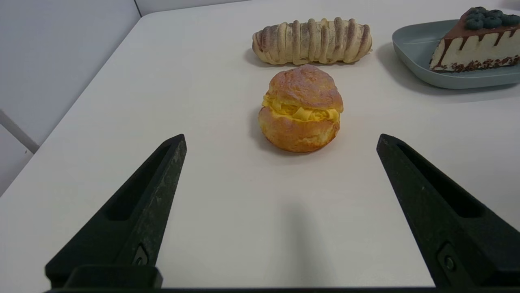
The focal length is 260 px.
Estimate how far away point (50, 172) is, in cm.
25.3
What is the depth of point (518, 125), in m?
0.230
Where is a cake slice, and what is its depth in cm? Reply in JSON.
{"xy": [479, 46], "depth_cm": 27.0}
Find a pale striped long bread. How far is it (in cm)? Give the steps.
Position in the image: (326, 42)
Edges: (252, 43), (371, 39)
Size in pixels = √((371 − 252)² + (43 − 39)²) = 119 px
Real size ≈ 14.7 cm
Distance from the camera = focal length × real size / size in pixels = 260 × 14.7 / 119 = 32.1 cm
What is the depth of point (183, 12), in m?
0.547
